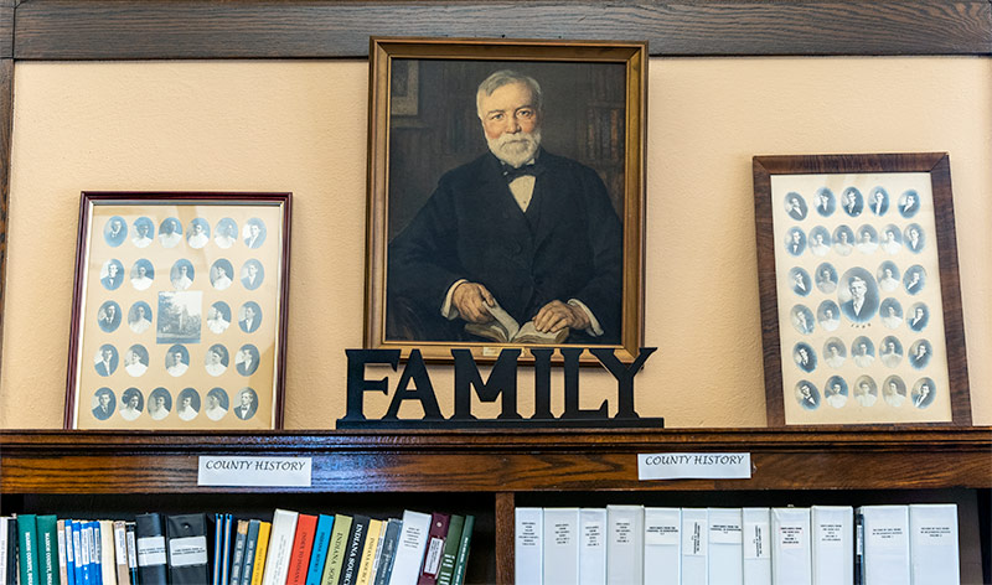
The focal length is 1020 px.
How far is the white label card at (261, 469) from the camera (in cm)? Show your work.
Opposite edges: (197, 471), (312, 472)
True span: about 20.6 cm
Apparent span = sqrt((312 - 197)^2 + (472 - 471)^2) = 115 px
Distance = focal length * true span / apparent span = 1020 * 20.6 / 115 = 182.7 cm
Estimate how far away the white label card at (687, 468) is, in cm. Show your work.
Opposite edges: (637, 467), (752, 465)
True span: about 20.8 cm
Apparent span = sqrt((752 - 637)^2 + (467 - 465)^2) = 115 px
Distance = focal length * true span / apparent span = 1020 * 20.8 / 115 = 184.5 cm
